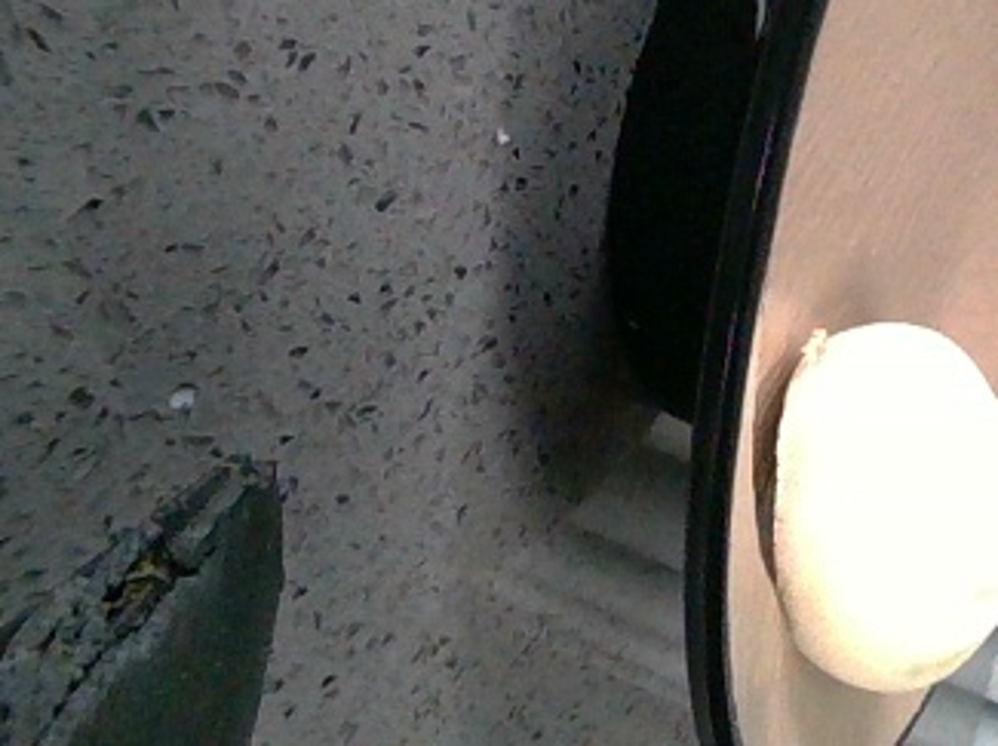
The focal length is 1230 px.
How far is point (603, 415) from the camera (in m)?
0.200
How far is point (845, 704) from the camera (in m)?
0.207
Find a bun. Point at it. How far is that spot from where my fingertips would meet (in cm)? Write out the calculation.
Where the fingertips would meet: at (751, 498), depth ≈ 10.0 cm
Bun: at (907, 501), depth ≈ 17.6 cm
Ahead = object depth - fingertip depth = 17.6 - 10.0 = 7.6 cm
Right of the fingertips ≈ 2.8 cm
Down from the fingertips ≈ 1.8 cm
Straight-line distance = √(ahead² + right² + down²) = √(7.6² + 2.8² + 1.8²) = 8.3 cm
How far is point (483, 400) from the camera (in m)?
0.169
